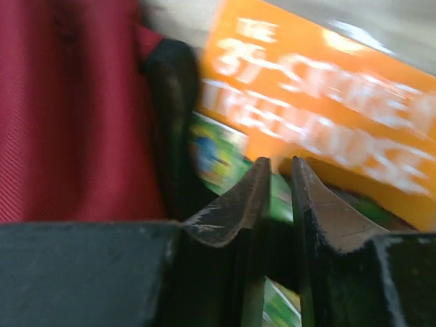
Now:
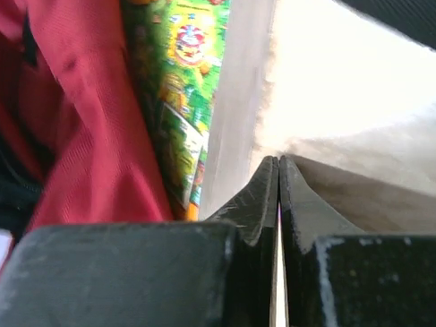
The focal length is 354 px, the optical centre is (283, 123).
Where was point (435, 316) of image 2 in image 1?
on the gripper
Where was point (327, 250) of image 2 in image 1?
on the gripper
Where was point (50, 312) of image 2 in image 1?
on the gripper
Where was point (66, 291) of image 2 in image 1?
on the gripper
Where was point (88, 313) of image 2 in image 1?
on the gripper
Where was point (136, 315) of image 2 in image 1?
on the gripper
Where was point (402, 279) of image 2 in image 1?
on the gripper
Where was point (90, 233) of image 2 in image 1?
on the gripper
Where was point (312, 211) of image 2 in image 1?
on the gripper
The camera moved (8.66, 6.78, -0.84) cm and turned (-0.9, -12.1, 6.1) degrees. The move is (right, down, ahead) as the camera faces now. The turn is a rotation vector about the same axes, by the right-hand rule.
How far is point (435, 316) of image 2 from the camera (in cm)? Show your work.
Same point in image 1: it moves with the camera, so can't triangulate
Estimated depth ≈ 2.9 cm
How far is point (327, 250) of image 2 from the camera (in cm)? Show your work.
Same point in image 1: it moves with the camera, so can't triangulate
Estimated depth ≈ 3.2 cm
